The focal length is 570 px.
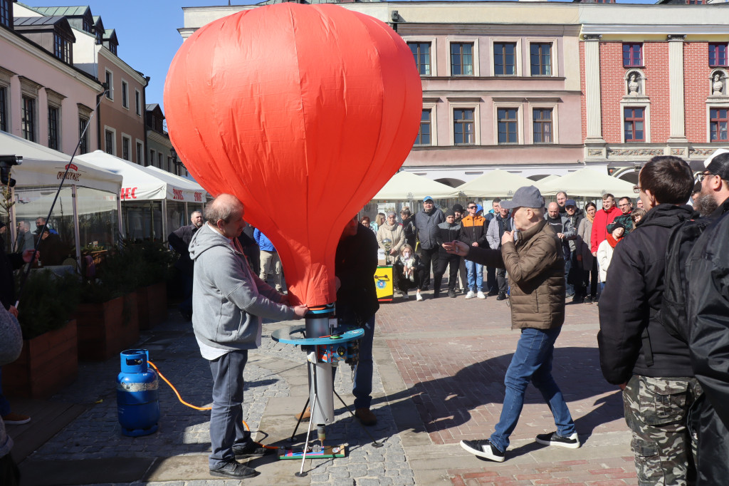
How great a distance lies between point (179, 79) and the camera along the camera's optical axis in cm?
355

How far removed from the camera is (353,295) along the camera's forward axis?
4719 millimetres

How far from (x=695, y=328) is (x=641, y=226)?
1.13 meters

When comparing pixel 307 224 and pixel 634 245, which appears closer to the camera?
pixel 634 245

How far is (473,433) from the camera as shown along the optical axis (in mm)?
4562

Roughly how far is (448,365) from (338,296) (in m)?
2.43

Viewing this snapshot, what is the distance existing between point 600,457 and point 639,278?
2025 mm

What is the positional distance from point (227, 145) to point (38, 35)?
79.4 feet

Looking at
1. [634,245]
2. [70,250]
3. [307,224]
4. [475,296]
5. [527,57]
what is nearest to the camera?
[634,245]

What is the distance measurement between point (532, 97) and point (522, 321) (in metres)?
27.9

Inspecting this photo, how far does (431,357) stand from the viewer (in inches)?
277

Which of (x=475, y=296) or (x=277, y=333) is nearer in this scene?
(x=277, y=333)

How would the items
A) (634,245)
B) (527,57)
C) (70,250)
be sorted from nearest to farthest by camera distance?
(634,245) → (70,250) → (527,57)

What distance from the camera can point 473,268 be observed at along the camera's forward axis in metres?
12.1

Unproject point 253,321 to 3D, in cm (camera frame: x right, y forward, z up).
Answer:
(-76, 389, -53)

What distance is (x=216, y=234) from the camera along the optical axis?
3816mm

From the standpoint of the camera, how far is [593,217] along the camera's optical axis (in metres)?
11.5

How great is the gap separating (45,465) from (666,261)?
13.8 feet

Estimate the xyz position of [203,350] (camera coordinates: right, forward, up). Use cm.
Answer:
(-110, 389, -73)

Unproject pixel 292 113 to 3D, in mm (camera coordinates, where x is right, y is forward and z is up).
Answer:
(-420, 3311, 750)

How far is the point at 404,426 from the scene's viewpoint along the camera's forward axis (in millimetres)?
4750

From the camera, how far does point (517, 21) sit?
96.7 feet

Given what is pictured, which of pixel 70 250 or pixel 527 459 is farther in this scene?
pixel 70 250
